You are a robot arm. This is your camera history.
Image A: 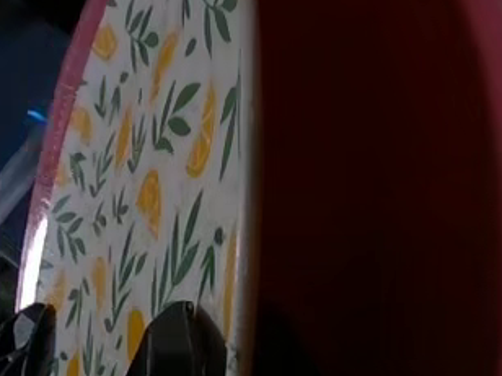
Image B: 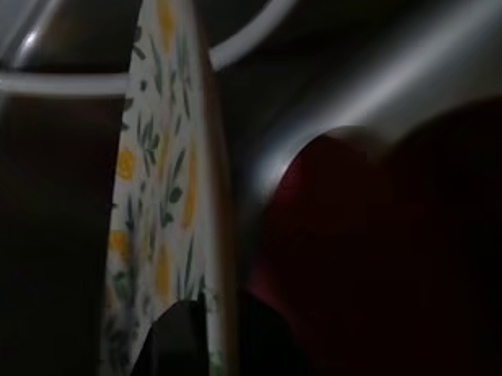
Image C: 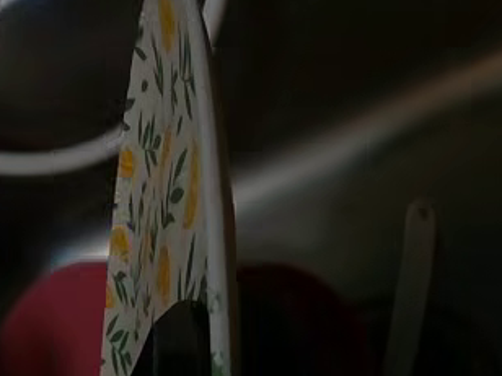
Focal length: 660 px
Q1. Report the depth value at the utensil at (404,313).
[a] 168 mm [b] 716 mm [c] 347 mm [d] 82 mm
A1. c

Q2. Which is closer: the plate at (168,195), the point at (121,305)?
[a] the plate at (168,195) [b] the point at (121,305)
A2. a

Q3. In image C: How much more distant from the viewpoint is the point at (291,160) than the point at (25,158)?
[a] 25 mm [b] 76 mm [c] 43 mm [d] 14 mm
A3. b

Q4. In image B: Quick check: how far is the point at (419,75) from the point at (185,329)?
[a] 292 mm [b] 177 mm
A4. a

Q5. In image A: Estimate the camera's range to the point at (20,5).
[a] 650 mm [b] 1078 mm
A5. a

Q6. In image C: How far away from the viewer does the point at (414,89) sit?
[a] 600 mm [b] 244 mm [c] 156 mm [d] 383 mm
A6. d

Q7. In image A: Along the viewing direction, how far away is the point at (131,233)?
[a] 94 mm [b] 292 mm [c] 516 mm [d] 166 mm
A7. d

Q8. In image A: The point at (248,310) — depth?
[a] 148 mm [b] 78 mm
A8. b

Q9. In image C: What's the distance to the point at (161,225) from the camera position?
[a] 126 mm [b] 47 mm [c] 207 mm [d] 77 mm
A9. a

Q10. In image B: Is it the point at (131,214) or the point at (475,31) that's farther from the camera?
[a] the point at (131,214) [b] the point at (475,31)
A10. b

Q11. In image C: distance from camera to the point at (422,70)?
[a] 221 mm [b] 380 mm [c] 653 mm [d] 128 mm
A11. b

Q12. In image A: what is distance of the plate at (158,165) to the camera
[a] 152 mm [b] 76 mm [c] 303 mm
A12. a

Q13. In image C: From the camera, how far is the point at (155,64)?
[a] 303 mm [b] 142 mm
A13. b

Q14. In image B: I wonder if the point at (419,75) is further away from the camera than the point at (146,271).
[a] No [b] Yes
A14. b

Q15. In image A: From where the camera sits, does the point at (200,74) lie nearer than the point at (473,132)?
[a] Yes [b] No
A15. b

